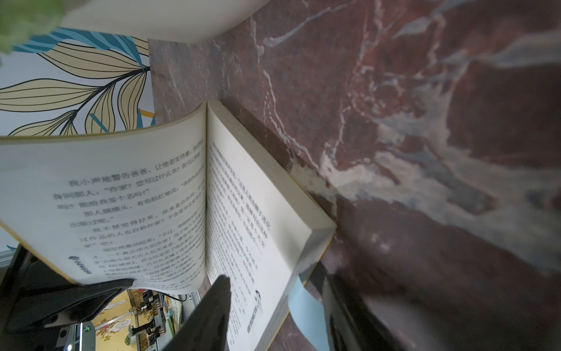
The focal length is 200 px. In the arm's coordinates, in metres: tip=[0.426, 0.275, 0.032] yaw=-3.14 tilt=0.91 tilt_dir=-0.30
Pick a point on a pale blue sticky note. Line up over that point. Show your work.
Pale blue sticky note: at (306, 309)
Going straight down, the gripper lands at: (288, 277)
Error right in the picture ≈ 0.008 m
Error up in the picture ≈ -0.015 m
Picture right, in the arm's axes = (cos(yaw), sin(yaw)) = (cos(-3.14), sin(-3.14)) = (-1.000, -0.002)
Picture up, in the arm's axes = (-sin(yaw), cos(yaw)) = (0.002, -1.000)
Move = error right × picture right + error up × picture up = 0.008 × (-1.000, -0.002) + (-0.015) × (0.002, -1.000) = (-0.008, 0.015) m
Target = tip + move = (0.426, 0.275) + (-0.008, 0.015) = (0.418, 0.290) m
Distance to move = √((-0.008)² + 0.015²) = 0.017 m
Lined up before the move (within 0.02 m)? 0.017 < 0.02, so yes
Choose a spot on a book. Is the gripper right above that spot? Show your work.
Book: at (168, 204)
Going straight down, the gripper lands at: (288, 277)
Error right in the picture ≈ -0.095 m
Error up in the picture ≈ 0.016 m
Picture right, in the arm's axes = (cos(yaw), sin(yaw)) = (cos(-3.14), sin(-3.14)) = (-1.000, -0.002)
Picture up, in the arm's axes = (-sin(yaw), cos(yaw)) = (0.002, -1.000)
Move = error right × picture right + error up × picture up = -0.095 × (-1.000, -0.002) + 0.016 × (0.002, -1.000) = (0.095, -0.016) m
Target = tip + move = (0.426, 0.275) + (0.095, -0.016) = (0.521, 0.259) m
Distance to move = √(0.095² + (-0.016)²) = 0.096 m
Lined up (within 0.02 m)? 0.096 ≥ 0.02, so no
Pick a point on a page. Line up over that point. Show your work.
Page: at (102, 200)
Going straight down, the gripper lands at: (288, 277)
Error right in the picture ≈ -0.090 m
Error up in the picture ≈ 0.027 m
Picture right, in the arm's axes = (cos(yaw), sin(yaw)) = (cos(-3.14), sin(-3.14)) = (-1.000, -0.002)
Picture up, in the arm's axes = (-sin(yaw), cos(yaw)) = (0.002, -1.000)
Move = error right × picture right + error up × picture up = -0.090 × (-1.000, -0.002) + 0.027 × (0.002, -1.000) = (0.090, -0.027) m
Target = tip + move = (0.426, 0.275) + (0.090, -0.027) = (0.516, 0.248) m
Distance to move = √(0.090² + (-0.027)²) = 0.094 m
Lined up before the move (within 0.02 m)? 0.094 ≥ 0.02, so no
